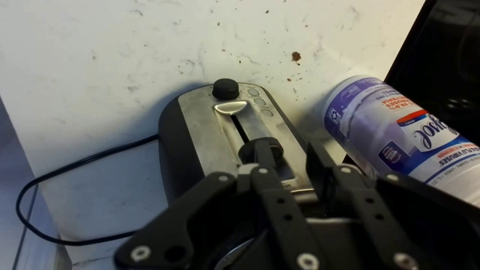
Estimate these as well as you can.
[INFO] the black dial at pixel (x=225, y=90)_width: 2.8cm
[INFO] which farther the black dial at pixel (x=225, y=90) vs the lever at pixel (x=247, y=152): the black dial
